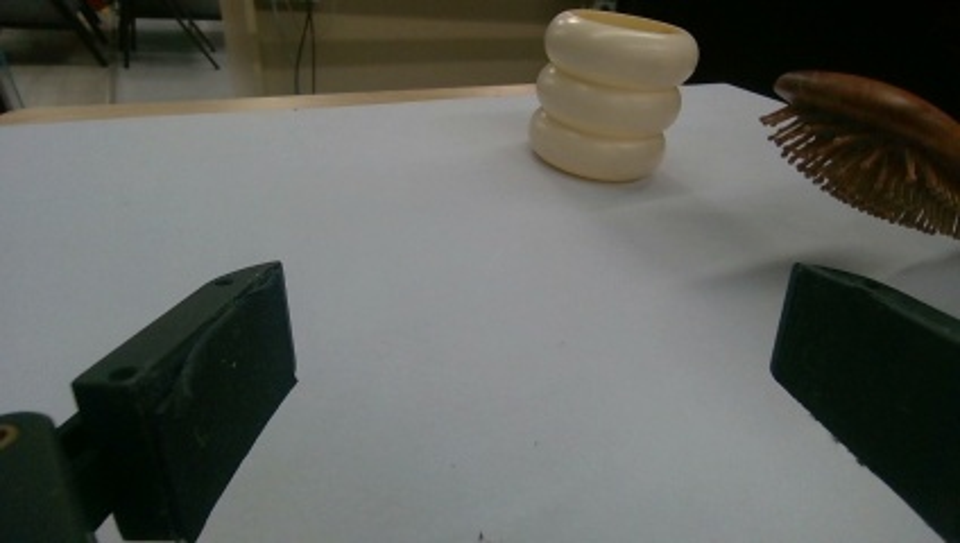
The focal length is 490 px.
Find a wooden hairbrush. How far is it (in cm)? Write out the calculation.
Position in the image: (866, 136)
Edge pixels: (850, 204), (894, 87)
Span in pixels = √((894 - 850)² + (204 - 87)²) = 125 px
Physical span ≈ 6.0 cm
Distance = focal length × physical span / span in pixels = 490 × 6.0 / 125 = 23.5 cm
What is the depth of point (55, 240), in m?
0.23
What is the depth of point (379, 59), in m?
1.56
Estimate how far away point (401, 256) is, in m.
0.25
